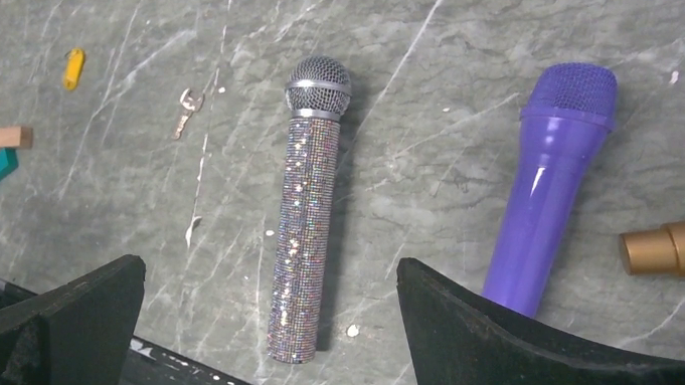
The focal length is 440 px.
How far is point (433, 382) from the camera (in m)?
0.112
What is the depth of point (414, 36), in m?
0.331
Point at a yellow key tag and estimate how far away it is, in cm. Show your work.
Location: (76, 55)
Edges: (68, 88), (79, 49)
Size in pixels = sqrt((79 - 68)^2 + (88 - 49)^2) = 41 px
True size ≈ 4.7 cm
Distance = focal length * true size / size in pixels = 440 * 4.7 / 41 = 50.4 cm
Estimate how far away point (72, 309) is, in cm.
10.1
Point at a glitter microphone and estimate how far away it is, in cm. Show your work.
Location: (319, 81)
Edges: (281, 361), (323, 56)
Size in pixels = sqrt((323 - 281)^2 + (361 - 56)^2) = 308 px
True size ≈ 22.8 cm
Distance = focal length * true size / size in pixels = 440 * 22.8 / 308 = 32.6 cm
